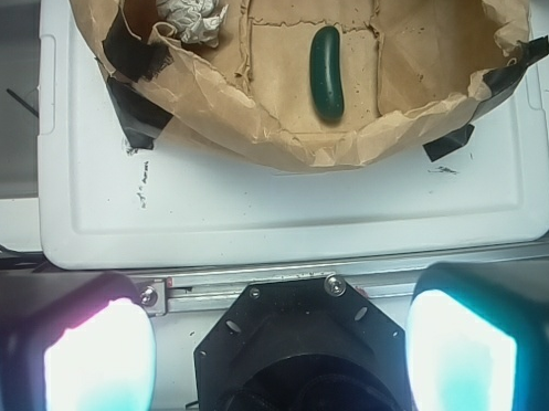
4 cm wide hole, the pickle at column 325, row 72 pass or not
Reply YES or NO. YES
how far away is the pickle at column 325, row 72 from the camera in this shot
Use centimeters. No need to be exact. 27 cm
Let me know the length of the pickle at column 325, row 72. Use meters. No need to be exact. 0.07 m
